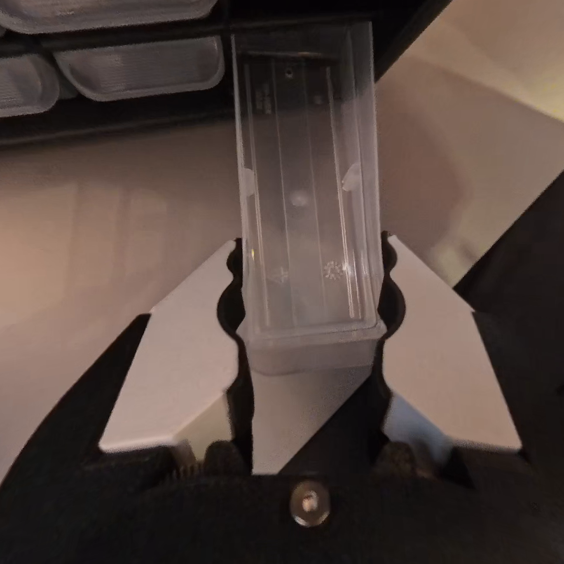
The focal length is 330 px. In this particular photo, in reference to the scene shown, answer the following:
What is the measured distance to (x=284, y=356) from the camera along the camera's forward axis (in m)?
0.168

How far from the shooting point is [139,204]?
0.182 m

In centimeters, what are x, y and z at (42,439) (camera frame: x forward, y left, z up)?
(6.7, 4.3, -2.9)

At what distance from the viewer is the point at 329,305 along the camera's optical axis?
6.31 inches

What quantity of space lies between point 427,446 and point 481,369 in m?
0.022

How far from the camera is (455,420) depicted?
0.062 metres

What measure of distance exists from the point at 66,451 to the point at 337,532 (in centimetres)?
4.9

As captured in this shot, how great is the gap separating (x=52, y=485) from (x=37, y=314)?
0.152 m

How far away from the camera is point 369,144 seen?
0.443 feet

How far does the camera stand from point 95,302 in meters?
0.187

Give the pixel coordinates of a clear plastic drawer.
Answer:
(308, 202)

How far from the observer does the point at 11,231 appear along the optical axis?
17.7cm

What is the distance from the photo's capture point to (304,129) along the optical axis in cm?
17.0

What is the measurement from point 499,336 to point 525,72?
8.57 inches

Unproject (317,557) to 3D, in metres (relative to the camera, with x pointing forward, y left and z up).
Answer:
(0.045, -0.005, -0.036)
